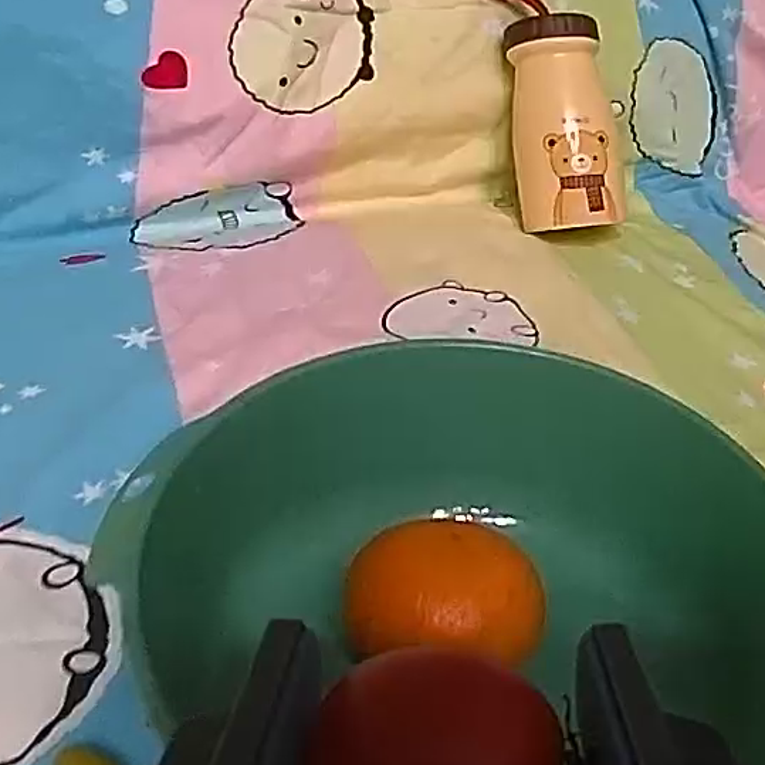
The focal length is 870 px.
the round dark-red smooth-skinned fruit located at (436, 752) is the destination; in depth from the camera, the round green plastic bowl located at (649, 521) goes closer
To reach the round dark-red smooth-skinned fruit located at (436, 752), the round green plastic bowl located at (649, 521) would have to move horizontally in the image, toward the left.
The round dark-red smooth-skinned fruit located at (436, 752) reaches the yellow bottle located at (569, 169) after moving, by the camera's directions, 7.0 centimeters right, 19.7 centimeters up and 41.4 centimeters forward.
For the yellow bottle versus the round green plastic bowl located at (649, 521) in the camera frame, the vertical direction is up.
